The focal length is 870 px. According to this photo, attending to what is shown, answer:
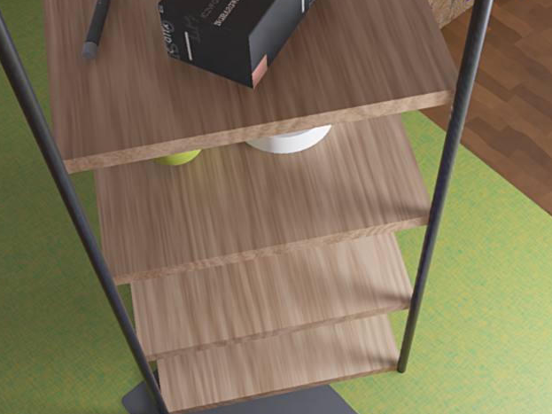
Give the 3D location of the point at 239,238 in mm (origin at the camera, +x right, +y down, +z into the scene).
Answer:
(-32, 28, 777)

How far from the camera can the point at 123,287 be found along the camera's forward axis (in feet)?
3.84

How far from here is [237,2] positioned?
0.61 m

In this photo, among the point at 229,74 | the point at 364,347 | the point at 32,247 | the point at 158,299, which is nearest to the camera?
the point at 229,74

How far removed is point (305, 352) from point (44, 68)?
640mm

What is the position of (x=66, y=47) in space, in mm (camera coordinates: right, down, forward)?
(-161, -123, 670)

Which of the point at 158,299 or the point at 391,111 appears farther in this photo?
the point at 158,299

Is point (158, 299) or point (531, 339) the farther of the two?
point (531, 339)

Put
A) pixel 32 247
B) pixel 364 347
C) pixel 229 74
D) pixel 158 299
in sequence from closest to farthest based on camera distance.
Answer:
pixel 229 74 → pixel 158 299 → pixel 364 347 → pixel 32 247

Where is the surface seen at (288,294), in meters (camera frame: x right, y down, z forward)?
(0.013, 0.095, 0.941)

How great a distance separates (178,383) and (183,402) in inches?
1.04

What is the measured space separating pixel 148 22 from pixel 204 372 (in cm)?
53.3

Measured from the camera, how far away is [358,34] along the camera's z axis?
0.67 meters

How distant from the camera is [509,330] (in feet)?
3.67

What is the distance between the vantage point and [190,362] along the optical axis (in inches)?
42.96

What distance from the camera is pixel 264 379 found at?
3.527 ft

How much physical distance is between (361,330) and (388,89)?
0.53 m

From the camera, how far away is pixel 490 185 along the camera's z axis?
123.6cm

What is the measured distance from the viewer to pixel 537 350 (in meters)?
1.10

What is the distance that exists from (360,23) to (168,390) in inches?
22.75

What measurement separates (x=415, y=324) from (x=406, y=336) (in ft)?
0.12

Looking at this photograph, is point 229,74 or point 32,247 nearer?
point 229,74

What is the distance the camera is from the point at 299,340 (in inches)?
43.35
